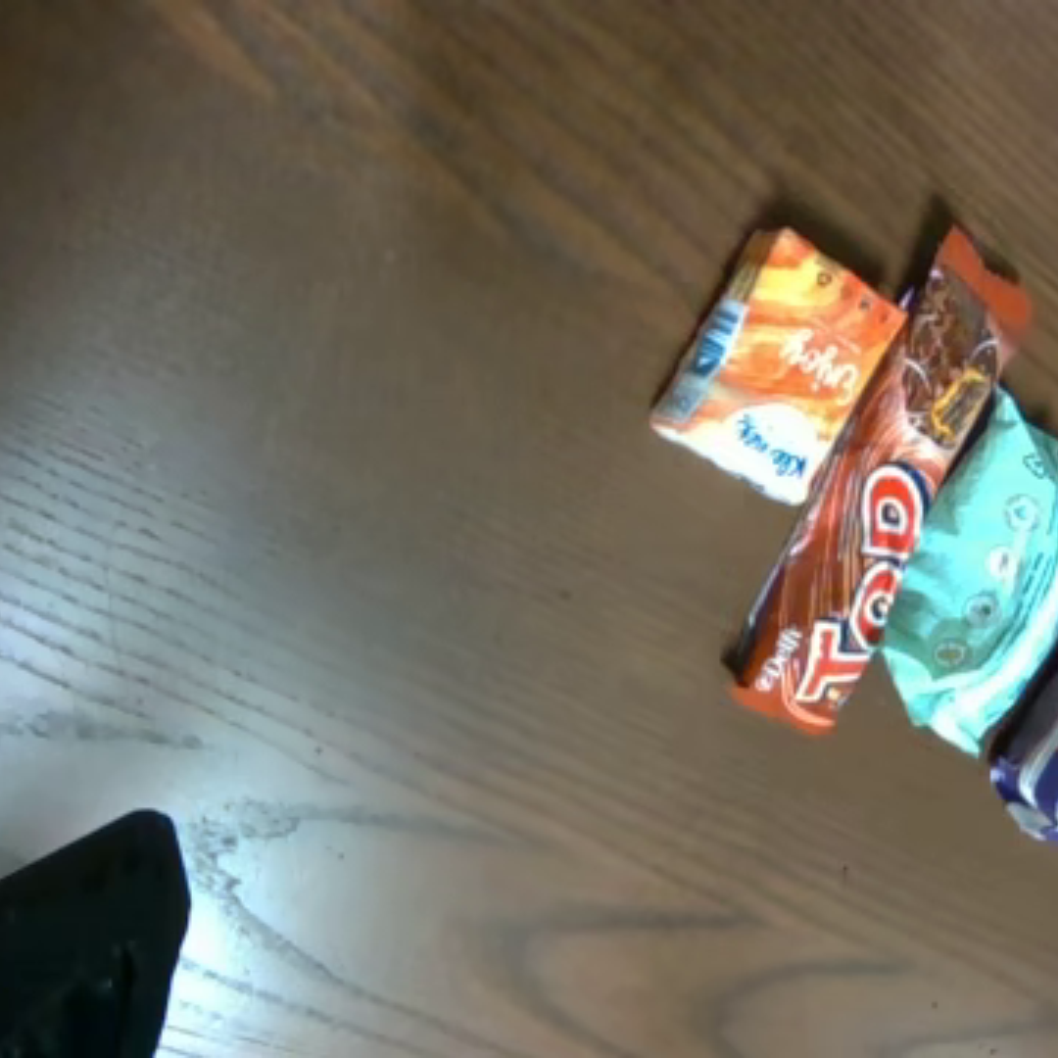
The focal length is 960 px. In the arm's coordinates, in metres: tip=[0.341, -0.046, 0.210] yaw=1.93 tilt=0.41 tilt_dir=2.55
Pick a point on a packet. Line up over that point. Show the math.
Packet: at (818, 615)
Going straight down, the gripper lands at: (390, 491)
Offset right in the image ≈ 0.141 m
Offset up in the image ≈ -0.045 m
Image right, in the arm's axes = (cos(yaw), sin(yaw)) = (cos(1.93), sin(1.93)) = (-0.352, 0.936)
Image up, in the arm's axes = (-sin(yaw), cos(yaw)) = (-0.936, -0.352)
Move = offset right × image right + offset up × image up = 0.141 × (-0.352, 0.936) + (-0.045) × (-0.936, -0.352) = (-0.008, 0.148) m
Goal = tip + move = (0.341, -0.046) + (-0.008, 0.148) = (0.333, 0.102) m
Distance to move = √((-0.008)² + 0.148²) = 0.148 m
Lined up before the move (within 0.02 m)? 0.148 ≥ 0.02, so no
